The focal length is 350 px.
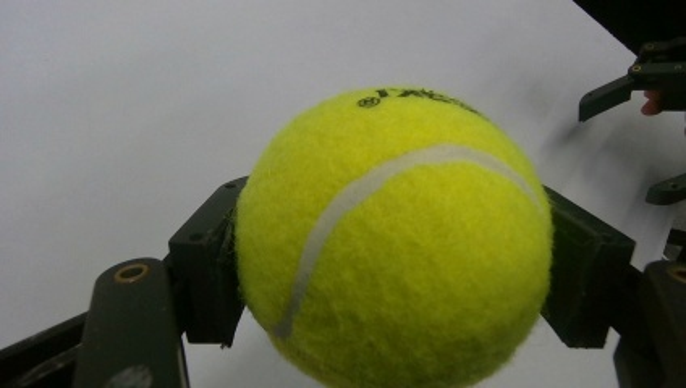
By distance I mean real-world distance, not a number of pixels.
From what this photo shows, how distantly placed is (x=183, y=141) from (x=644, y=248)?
1.234ft

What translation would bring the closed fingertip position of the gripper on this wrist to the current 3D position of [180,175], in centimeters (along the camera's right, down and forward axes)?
(-10.8, -1.3, 9.8)

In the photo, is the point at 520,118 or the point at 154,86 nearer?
the point at 154,86

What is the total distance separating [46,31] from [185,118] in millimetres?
99

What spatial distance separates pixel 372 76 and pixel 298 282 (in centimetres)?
24.8

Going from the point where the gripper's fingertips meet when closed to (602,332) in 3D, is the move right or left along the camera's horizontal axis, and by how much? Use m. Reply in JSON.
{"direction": "right", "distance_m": 0.047}

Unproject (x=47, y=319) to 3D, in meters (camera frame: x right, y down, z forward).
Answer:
(-0.143, 0.060, 0.168)

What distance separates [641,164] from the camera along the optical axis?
1.107 feet

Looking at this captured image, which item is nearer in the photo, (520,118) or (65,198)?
(65,198)

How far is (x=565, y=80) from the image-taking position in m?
0.349

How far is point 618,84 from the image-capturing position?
269 millimetres

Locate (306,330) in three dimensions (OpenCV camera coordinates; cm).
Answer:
(-0.6, 2.3, 6.0)

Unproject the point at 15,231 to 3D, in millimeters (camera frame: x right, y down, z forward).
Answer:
(-167, 19, 177)

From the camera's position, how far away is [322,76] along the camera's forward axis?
265 mm

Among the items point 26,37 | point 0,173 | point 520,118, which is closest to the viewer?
point 0,173

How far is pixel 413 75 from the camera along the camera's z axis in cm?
29.3

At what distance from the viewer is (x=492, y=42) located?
337mm

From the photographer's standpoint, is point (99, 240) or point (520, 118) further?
point (520, 118)

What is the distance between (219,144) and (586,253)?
0.669 ft

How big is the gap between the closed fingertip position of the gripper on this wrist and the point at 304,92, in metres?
0.167

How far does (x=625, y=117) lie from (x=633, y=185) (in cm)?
8.0

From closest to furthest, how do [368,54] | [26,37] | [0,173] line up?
[0,173] < [26,37] < [368,54]

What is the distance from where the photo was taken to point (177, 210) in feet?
0.664

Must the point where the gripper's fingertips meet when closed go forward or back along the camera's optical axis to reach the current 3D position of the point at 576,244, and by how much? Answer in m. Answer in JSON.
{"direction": "back", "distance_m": 0.035}

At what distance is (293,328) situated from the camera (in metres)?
0.062

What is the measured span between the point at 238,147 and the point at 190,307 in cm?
16.6

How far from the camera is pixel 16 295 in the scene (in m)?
0.169
